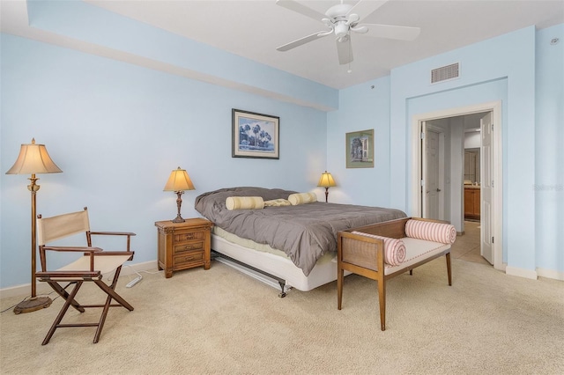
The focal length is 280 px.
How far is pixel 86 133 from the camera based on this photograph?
10.2 feet

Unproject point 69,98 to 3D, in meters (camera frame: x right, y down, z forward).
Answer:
(-2.29, -0.96, 3.00)

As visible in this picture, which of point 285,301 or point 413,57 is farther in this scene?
point 413,57

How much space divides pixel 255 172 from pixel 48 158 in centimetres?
272

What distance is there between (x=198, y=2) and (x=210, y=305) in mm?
2956

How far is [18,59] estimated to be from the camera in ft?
8.98

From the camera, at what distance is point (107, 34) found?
292 cm

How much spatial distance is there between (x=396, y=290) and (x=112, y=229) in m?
3.26

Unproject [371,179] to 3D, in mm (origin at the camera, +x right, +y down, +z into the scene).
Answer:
(1649, -154, 5125)

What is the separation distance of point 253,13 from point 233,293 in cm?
294

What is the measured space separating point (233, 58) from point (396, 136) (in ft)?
9.25

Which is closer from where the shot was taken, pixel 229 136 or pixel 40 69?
pixel 40 69

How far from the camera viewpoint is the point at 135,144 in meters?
3.45

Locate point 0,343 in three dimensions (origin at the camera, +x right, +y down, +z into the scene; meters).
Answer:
(-1.99, 1.10, 1.96)

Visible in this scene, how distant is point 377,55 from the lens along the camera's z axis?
13.1 ft

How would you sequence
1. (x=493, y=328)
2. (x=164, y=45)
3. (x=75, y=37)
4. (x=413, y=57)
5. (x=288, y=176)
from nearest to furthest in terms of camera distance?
(x=493, y=328)
(x=75, y=37)
(x=164, y=45)
(x=413, y=57)
(x=288, y=176)

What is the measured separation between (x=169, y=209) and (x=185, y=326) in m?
1.91

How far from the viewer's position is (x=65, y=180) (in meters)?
2.99

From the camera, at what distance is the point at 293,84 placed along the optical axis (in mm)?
4734

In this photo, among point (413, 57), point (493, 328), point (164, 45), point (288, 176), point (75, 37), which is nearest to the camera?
point (493, 328)

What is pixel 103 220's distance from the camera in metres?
3.23

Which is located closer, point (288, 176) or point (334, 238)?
point (334, 238)

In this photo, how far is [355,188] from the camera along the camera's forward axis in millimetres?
5371
